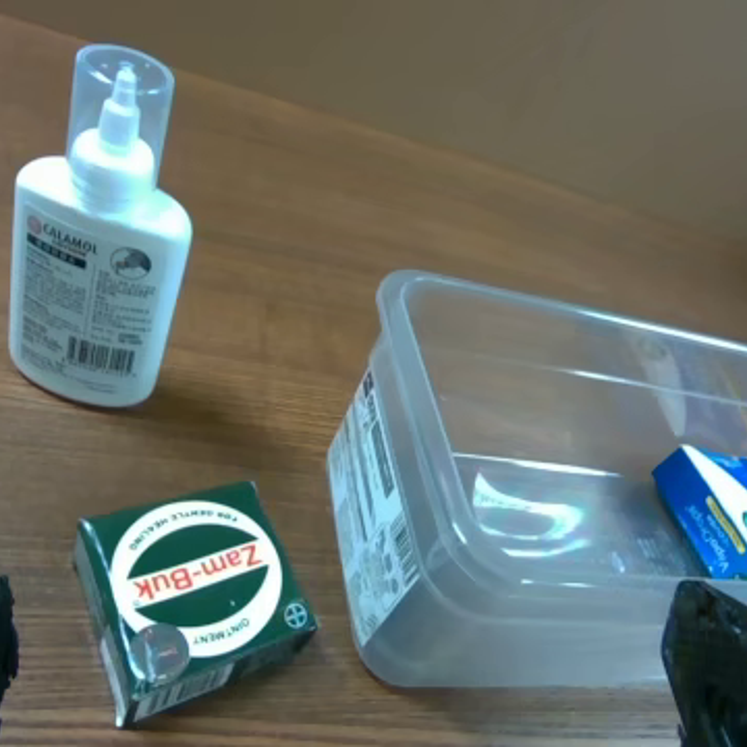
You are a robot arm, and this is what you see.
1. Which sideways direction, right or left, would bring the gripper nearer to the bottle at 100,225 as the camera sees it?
left
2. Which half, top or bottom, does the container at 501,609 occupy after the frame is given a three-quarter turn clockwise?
top
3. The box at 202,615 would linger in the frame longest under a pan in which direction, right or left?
left
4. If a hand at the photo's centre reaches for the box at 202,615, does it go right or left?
left
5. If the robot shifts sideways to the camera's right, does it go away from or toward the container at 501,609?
toward
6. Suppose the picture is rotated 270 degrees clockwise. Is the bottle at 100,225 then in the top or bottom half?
bottom
